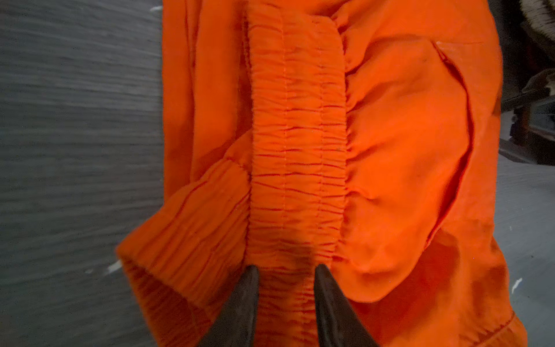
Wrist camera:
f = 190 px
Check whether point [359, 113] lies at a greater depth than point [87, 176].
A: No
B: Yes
B
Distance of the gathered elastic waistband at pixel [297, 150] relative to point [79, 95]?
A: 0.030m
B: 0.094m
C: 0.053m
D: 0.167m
B
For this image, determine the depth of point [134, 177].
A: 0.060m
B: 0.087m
B
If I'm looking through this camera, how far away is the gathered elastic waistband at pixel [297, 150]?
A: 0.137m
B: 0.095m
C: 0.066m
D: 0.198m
B
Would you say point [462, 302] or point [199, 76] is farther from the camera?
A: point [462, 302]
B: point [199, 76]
A
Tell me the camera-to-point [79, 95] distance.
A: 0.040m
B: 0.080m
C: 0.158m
B
